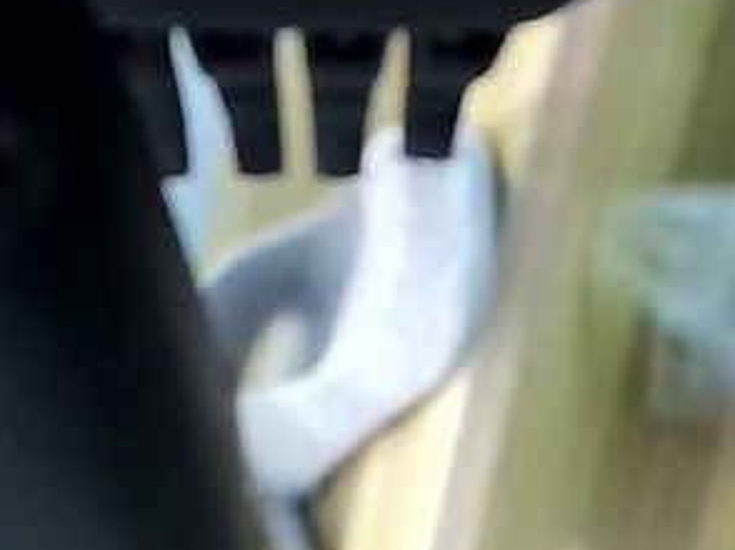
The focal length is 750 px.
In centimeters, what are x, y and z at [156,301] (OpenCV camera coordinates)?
(-2.1, 0.2, 7.3)

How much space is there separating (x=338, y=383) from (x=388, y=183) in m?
0.07

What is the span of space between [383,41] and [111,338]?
6.3 cm

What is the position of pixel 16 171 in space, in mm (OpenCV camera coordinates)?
(-29, -8, 58)

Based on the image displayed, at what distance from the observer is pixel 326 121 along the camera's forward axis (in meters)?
0.13

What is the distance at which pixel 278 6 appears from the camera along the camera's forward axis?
6.4 cm

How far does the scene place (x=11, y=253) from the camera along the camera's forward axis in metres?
0.06

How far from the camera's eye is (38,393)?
67mm

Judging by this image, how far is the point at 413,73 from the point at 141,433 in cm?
6.8

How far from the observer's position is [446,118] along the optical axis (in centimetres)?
12.6

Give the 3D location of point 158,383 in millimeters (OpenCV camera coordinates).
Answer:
(-21, 11, 75)

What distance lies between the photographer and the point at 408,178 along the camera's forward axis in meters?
0.20

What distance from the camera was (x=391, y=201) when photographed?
7.84 inches

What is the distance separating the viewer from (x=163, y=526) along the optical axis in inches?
3.20

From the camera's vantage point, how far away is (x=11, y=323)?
6.2 cm
